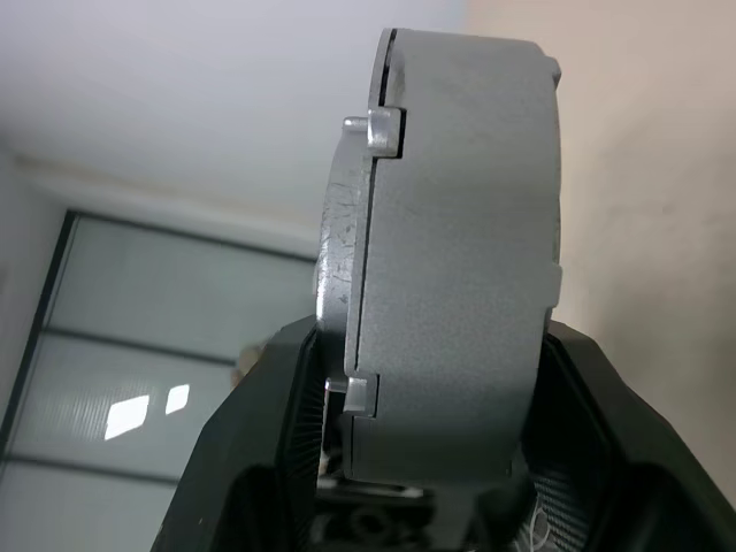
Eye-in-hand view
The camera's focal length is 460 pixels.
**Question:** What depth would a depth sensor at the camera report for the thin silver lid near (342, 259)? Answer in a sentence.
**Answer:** That's 8.1 cm.

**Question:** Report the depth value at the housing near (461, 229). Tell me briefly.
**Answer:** Close to 7.0 cm.

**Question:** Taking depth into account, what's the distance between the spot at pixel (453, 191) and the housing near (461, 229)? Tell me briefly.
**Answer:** About 0.6 cm apart.

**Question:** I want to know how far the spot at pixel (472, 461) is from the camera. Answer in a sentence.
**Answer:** The spot at pixel (472, 461) sits about 7.6 cm away.

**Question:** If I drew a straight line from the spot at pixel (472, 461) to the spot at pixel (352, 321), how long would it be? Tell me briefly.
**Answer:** Approximately 3.2 cm.

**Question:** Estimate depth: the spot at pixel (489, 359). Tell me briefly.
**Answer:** Close to 7.0 cm.

